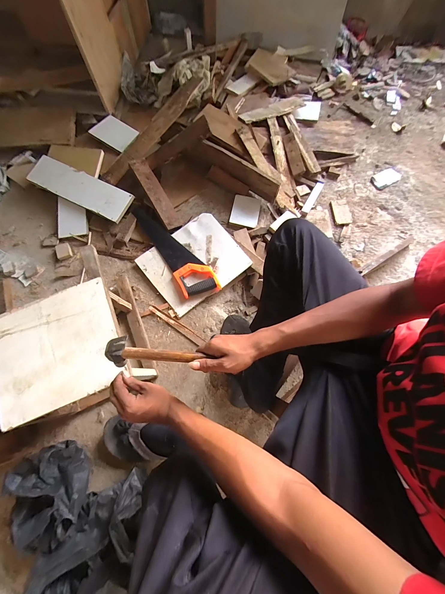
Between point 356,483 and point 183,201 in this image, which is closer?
point 356,483

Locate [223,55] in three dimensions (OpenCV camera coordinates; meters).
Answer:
(0.006, -1.160, 1.112)

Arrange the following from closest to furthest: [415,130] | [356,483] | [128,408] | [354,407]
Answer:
1. [356,483]
2. [354,407]
3. [128,408]
4. [415,130]

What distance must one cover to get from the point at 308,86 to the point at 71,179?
3.788ft

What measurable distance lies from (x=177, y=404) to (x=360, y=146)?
51.58 inches

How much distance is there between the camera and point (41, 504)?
0.524m

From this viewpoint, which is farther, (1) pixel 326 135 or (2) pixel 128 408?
(1) pixel 326 135

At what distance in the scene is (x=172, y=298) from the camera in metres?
0.759

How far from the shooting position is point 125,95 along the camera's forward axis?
3.359 feet

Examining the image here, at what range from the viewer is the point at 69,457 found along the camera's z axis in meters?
0.565

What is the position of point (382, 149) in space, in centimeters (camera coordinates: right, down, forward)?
(74.3, -68.6, 107.6)

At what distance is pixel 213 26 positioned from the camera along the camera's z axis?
3.475 feet

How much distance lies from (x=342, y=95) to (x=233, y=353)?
1466 millimetres

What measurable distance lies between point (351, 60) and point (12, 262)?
1.858m

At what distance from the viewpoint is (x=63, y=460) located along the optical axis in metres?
0.557

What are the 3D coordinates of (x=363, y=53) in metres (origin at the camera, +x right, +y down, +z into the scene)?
(0.760, -1.306, 1.244)

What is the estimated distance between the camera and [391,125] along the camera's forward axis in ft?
3.710

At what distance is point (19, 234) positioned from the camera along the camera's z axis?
33.24 inches

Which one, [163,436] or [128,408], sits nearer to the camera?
[128,408]

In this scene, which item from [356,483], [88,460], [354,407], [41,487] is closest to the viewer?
[356,483]

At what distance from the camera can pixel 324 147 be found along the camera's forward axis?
101.5 centimetres

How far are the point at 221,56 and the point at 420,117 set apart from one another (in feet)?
3.402

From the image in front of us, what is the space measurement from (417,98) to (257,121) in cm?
93.3
